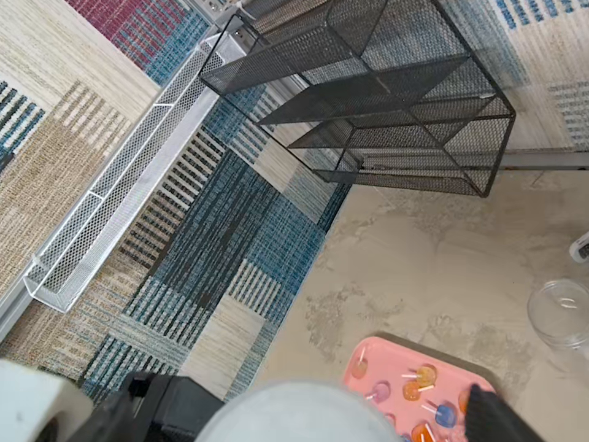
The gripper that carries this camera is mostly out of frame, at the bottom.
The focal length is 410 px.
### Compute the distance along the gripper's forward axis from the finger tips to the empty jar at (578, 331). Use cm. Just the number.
19.0

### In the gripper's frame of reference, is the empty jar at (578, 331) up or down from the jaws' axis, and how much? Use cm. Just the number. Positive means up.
-16.0

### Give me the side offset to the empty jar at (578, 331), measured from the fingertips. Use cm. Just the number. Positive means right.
22.2

